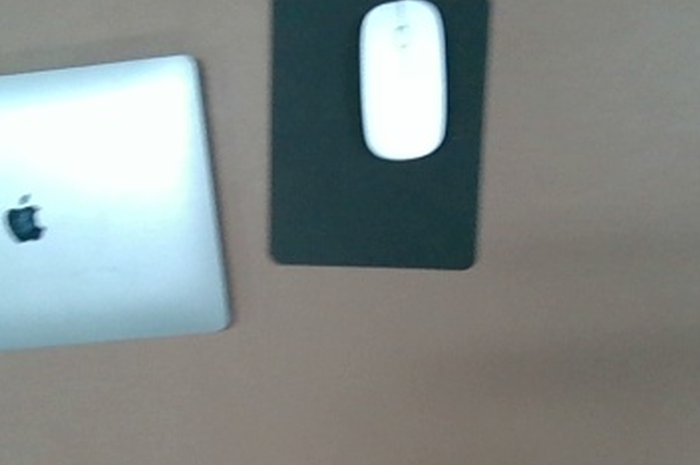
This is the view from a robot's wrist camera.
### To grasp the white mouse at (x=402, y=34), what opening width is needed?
2.4 in

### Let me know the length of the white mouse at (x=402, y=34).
4.5 in

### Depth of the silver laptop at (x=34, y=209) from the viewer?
23.7 in

